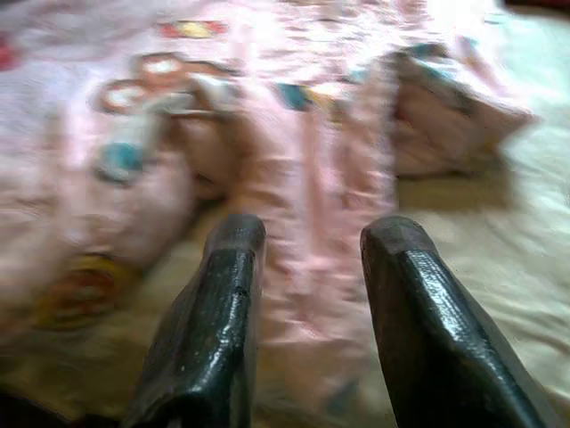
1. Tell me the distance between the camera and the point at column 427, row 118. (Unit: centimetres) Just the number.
43.0
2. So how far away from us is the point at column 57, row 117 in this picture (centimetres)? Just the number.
45.3
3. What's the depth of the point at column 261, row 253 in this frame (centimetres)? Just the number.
8.9
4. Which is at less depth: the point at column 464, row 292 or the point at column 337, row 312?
point at column 464, row 292
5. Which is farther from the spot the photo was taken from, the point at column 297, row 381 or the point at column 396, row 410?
point at column 297, row 381
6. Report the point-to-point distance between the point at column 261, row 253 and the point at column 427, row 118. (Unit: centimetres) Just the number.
40.2
